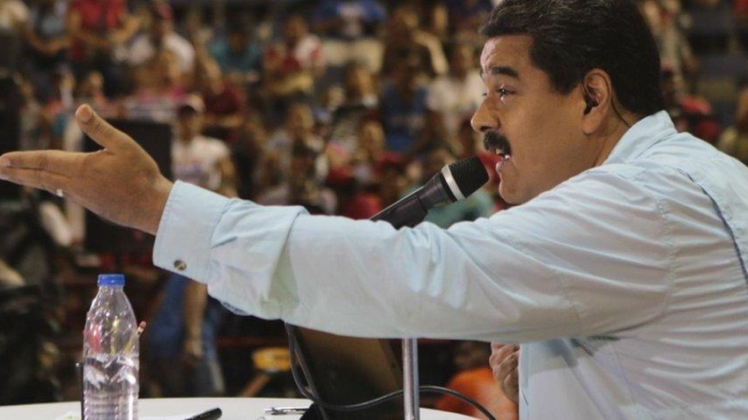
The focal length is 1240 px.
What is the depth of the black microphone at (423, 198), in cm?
178.8
